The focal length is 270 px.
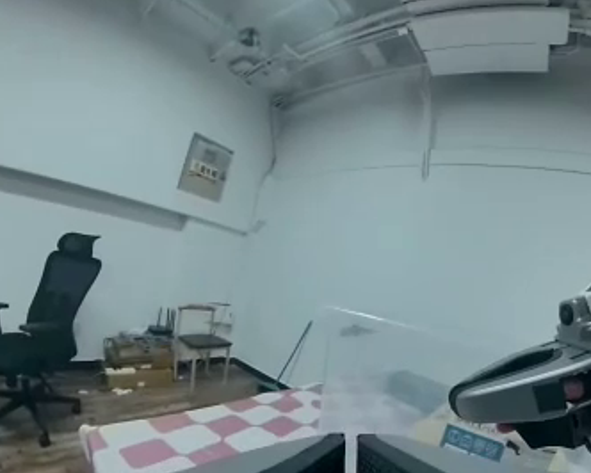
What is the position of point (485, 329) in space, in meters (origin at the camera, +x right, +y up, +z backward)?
(1.173, -0.540, -1.336)

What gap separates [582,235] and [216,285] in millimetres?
3107

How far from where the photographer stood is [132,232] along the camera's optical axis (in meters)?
2.271

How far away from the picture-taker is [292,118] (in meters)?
3.105

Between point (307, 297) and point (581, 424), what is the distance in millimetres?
2273

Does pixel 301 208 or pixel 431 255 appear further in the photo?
pixel 301 208

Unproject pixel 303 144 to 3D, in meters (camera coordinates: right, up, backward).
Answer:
(0.067, 0.963, -2.882)

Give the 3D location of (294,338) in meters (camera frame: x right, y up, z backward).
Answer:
(-0.028, -0.907, -2.302)

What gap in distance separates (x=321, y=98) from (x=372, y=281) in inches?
82.05

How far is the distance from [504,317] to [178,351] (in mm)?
2589

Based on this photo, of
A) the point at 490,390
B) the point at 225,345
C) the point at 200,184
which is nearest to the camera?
the point at 490,390

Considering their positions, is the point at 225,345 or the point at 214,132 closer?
the point at 225,345

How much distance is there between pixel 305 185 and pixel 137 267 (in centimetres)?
169.5

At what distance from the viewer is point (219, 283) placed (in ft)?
9.269

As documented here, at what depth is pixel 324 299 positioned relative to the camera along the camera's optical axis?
2203mm

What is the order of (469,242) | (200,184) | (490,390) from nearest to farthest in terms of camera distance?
(490,390)
(469,242)
(200,184)

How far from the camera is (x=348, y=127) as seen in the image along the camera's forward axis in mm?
2547

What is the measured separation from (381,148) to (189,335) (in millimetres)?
2294

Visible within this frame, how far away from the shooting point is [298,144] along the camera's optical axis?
9.626ft

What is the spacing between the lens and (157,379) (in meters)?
1.976

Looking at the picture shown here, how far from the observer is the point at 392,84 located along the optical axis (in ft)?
7.634

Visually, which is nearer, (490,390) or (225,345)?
(490,390)

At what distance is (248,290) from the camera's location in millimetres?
2829
